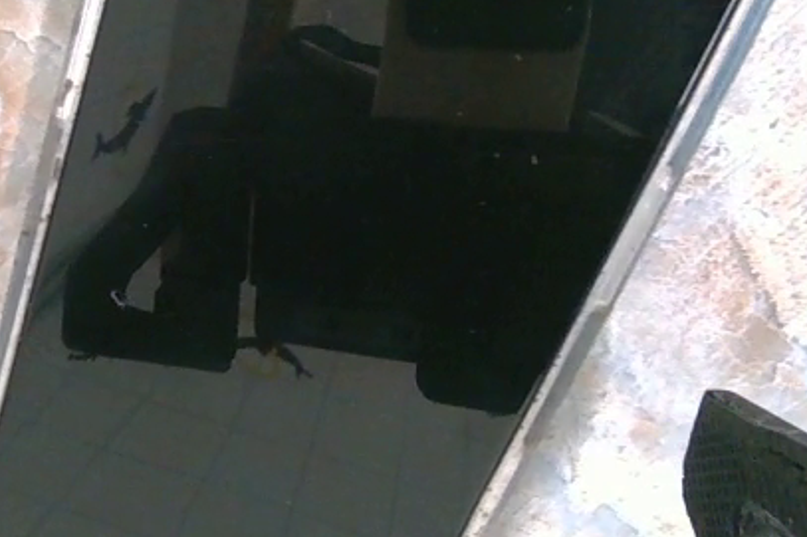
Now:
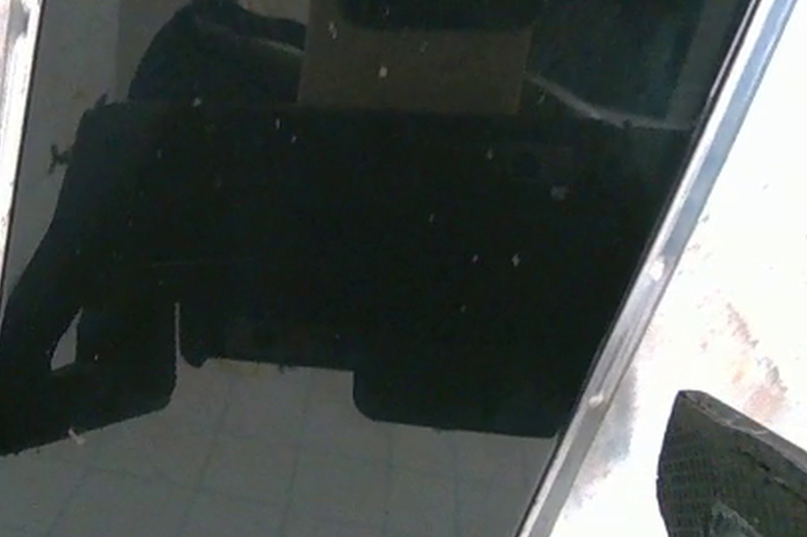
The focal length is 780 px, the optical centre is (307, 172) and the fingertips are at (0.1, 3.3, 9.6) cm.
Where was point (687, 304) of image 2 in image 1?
[692, 233]
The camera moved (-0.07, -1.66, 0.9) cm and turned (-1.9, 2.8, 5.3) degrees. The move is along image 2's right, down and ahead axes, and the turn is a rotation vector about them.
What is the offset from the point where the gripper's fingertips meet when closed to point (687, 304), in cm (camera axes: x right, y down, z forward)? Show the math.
In image 1: (692, 233)
Lens distortion: small
With the camera's turn undone = (692, 233) rotated by (1.9, -2.8, -5.3) degrees = (648, 173)
Shift in y = 173 - 304 = -131 px
Pixels from centre = 173 - 172 = 1 px
Depth = (focal length * move down - pixels from centre * move ahead) / shift = (780 * (-1.66) - 1 * 0.9) / (-131) = (-1294.8 - 0.9) / (-131) = -1295.7 / (-131) = 9.9 cm
Right of the camera = (x - centre x) * depth / focal length = (687 - 307) * 9.9 / 780 = 4.8 cm
Down from the camera = (y - centre y) * depth / focal length = (304 - 172) * 9.9 / 780 = 1.7 cm
Offset = (right, down, depth) - fingertips = (4.8, 1.7, 9.9) - (0.1, 3.3, 9.6) = (4.7, -1.6, 0.3) cm
Would the fingertips close on that exact spot? maybe
